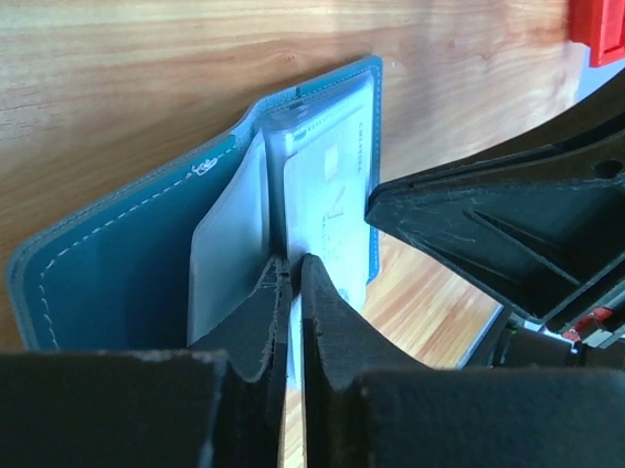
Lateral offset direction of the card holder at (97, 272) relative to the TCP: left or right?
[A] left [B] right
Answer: [A] left
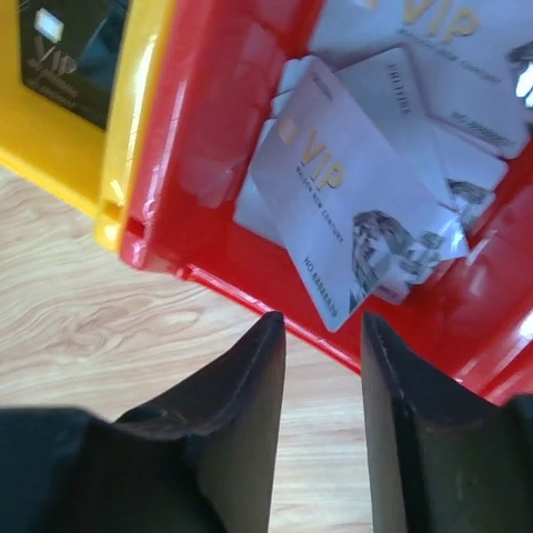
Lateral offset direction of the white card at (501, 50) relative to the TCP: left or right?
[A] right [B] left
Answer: [A] right
